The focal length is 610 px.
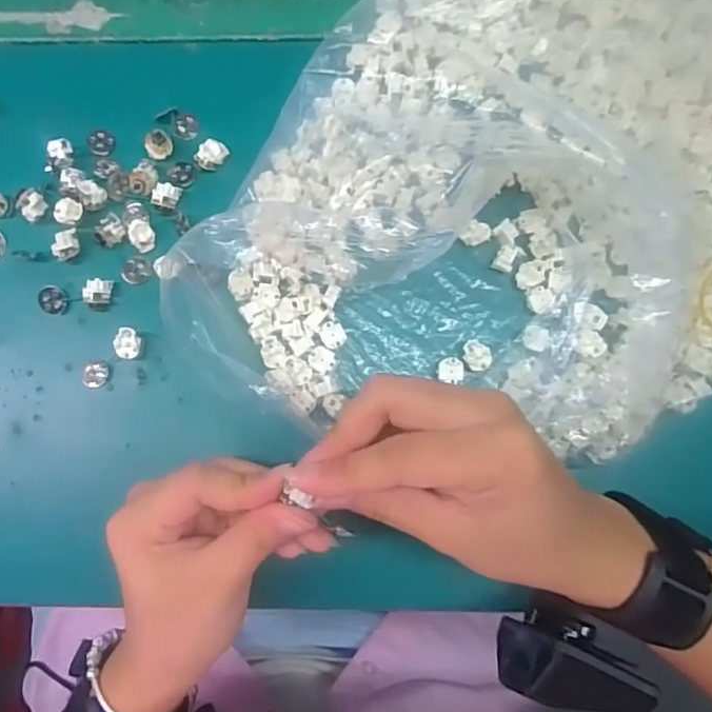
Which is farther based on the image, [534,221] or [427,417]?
[534,221]

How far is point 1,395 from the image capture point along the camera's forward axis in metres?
0.300

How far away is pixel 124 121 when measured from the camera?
32.4cm

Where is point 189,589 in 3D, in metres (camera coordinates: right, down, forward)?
(-0.071, 0.098, 0.248)

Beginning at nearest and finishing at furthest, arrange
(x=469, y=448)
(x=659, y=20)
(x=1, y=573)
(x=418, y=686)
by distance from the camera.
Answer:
(x=469, y=448) → (x=1, y=573) → (x=659, y=20) → (x=418, y=686)

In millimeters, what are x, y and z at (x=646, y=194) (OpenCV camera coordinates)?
(144, -82, 341)

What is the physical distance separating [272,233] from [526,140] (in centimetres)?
14.3

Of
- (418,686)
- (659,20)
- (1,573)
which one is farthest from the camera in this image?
(418,686)

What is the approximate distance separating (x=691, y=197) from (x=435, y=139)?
0.130 meters

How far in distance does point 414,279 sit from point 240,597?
0.182 meters

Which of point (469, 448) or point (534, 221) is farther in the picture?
point (534, 221)

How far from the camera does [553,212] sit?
338 mm

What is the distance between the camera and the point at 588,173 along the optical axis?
1.122 feet

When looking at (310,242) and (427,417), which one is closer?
(427,417)

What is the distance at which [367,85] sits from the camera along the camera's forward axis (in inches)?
13.19

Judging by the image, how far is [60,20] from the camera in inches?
12.74

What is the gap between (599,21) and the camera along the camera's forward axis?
342 mm

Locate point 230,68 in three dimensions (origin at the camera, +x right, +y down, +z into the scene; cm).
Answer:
(-7.2, -15.9, 33.6)

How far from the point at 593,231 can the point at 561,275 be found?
0.093ft

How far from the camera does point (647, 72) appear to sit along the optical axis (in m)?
0.347

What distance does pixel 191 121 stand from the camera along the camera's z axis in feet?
1.082

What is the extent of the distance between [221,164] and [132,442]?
0.518 feet

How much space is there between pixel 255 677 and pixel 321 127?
1.172 feet
